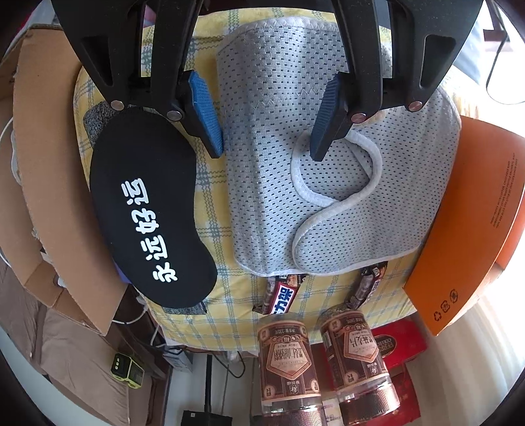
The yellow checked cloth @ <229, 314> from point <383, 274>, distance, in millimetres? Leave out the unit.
185
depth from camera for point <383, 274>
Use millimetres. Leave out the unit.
187
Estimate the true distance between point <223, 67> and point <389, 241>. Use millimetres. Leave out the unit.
192
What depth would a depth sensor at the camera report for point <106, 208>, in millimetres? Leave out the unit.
121
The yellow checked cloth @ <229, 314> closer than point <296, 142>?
No
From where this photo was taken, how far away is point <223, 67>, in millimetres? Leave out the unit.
93
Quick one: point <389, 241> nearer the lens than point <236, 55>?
No
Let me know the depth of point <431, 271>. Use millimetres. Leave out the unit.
172
